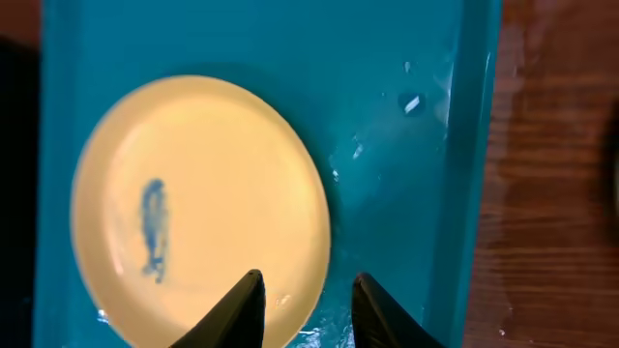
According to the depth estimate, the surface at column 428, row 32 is 17 cm from the camera.
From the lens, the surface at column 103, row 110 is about 23 cm away.
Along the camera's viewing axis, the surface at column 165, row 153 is 21 cm out.
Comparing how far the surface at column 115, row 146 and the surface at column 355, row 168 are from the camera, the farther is the surface at column 115, row 146.
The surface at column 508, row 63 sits 16 cm from the camera.
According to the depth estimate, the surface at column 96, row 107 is 23 cm from the camera.
